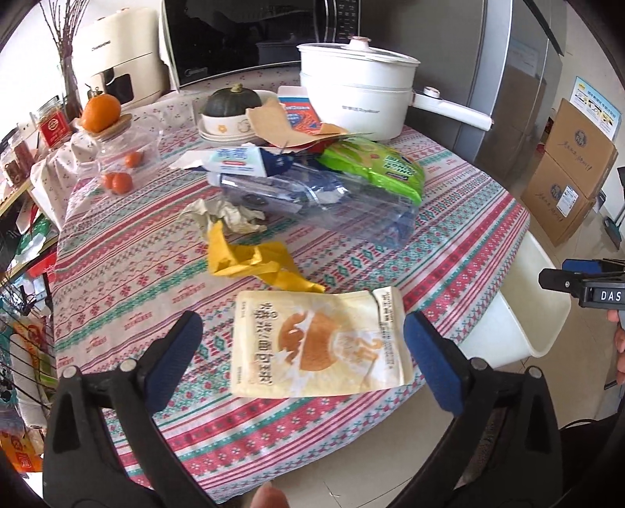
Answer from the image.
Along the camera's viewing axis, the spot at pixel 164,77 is 43.6 cm out.
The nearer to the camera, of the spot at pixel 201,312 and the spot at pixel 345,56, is the spot at pixel 201,312.
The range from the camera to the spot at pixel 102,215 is 31.2 cm.
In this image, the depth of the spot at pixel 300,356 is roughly 17.5 cm.
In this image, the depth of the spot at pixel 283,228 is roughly 28.8 cm.
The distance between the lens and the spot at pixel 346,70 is 30.1 cm.
